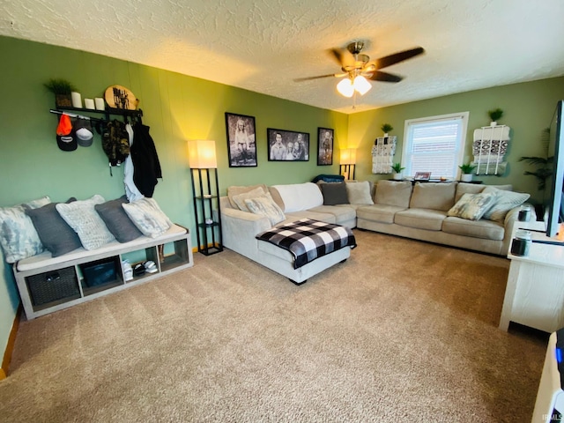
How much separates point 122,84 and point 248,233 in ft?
7.45

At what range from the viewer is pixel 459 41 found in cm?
231

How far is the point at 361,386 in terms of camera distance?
1.31 metres

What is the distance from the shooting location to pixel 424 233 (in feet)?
11.7

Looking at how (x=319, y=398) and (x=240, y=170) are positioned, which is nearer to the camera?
(x=319, y=398)

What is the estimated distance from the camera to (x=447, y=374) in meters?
1.37

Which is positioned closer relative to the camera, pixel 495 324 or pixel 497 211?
pixel 495 324

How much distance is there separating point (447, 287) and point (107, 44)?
416cm

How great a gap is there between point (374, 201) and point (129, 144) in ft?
13.6

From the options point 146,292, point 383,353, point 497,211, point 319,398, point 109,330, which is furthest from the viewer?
point 497,211

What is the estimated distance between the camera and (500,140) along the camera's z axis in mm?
3633

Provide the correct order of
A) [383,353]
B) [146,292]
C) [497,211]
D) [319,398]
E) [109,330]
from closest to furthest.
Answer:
[319,398], [383,353], [109,330], [146,292], [497,211]

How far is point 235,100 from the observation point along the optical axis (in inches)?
142

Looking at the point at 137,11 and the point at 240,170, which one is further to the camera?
the point at 240,170

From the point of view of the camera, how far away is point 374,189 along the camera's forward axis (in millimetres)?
4688

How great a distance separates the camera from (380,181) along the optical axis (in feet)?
15.2

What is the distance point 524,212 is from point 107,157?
465 centimetres

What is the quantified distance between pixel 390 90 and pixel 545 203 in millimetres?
2707

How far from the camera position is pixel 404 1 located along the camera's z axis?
171 cm

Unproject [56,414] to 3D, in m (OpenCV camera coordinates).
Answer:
(-1.17, 1.05, 1.19)

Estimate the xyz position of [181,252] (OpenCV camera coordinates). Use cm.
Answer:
(-130, 53, 298)

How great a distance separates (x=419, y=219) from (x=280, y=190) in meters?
2.22

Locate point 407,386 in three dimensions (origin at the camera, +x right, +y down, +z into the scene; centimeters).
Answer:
(71, 99, 130)
